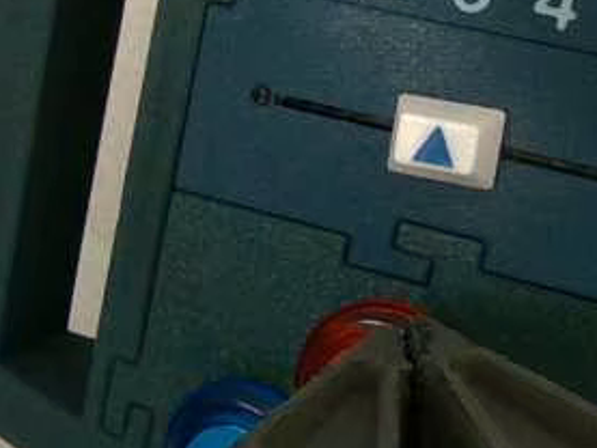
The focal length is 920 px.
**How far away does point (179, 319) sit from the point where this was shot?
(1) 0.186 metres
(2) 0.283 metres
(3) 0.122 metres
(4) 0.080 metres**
1

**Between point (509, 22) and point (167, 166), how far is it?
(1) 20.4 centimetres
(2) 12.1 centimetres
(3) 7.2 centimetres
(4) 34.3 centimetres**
3

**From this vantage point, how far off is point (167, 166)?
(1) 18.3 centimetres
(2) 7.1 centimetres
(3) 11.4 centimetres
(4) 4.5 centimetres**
1

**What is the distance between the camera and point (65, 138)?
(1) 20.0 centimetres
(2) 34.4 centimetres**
1

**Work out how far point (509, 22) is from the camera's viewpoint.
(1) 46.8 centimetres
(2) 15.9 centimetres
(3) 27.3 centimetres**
2

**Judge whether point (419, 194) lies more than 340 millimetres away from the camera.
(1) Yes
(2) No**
2

